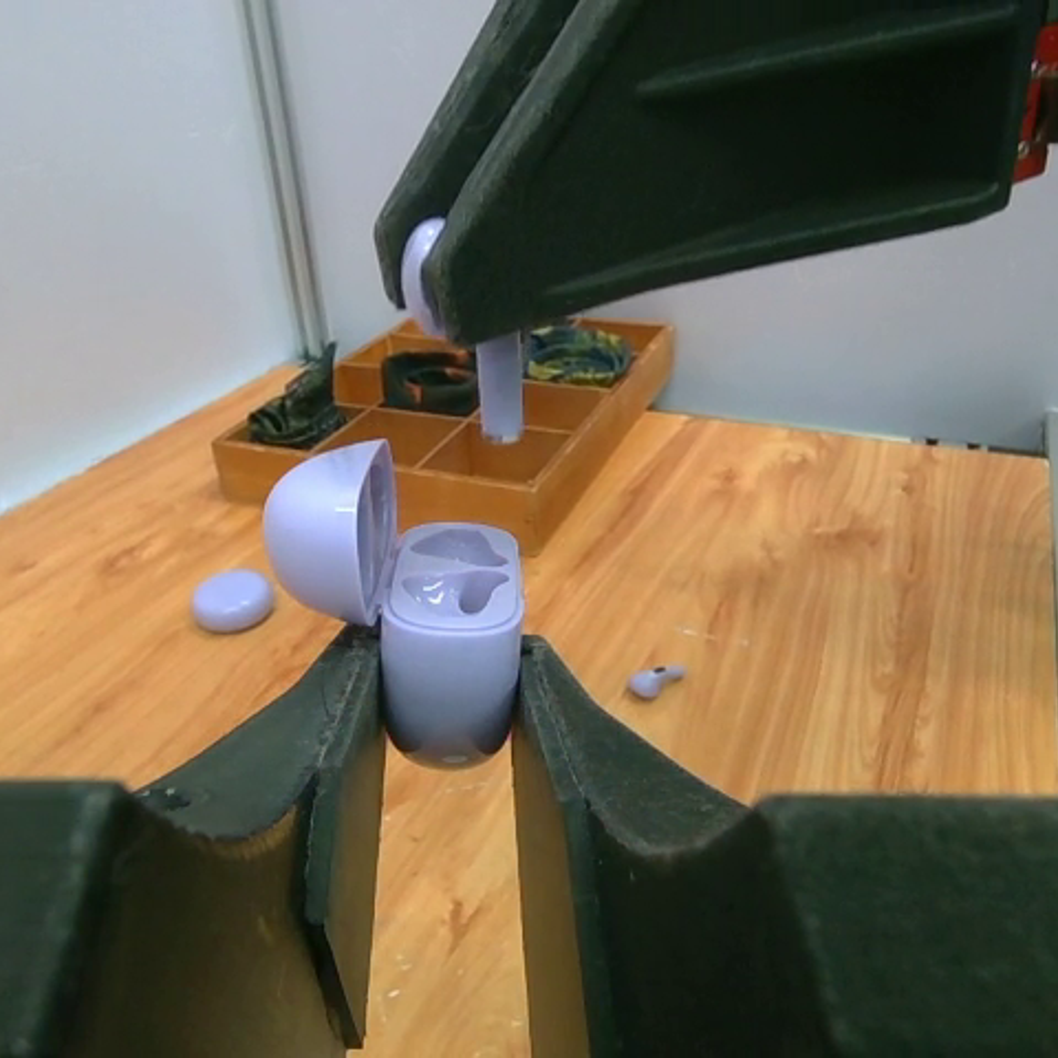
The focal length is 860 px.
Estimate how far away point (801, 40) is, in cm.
10.5
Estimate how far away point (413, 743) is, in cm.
12.2
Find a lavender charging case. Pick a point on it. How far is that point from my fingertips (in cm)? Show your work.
Where the fingertips would meet: at (450, 644), depth ≈ 14.9 cm
Lavender charging case: at (444, 589), depth ≈ 12.5 cm
Ahead = object depth − fingertip depth = 12.5 − 14.9 = -2.4 cm
Right of the fingertips ≈ -0.1 cm
Down from the fingertips ≈ -1.1 cm
Total distance = √(ahead² + right² + down²) = √((-2.4)² + (-0.1)² + (-1.1)²) = 2.6 cm
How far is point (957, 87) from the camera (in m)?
0.112
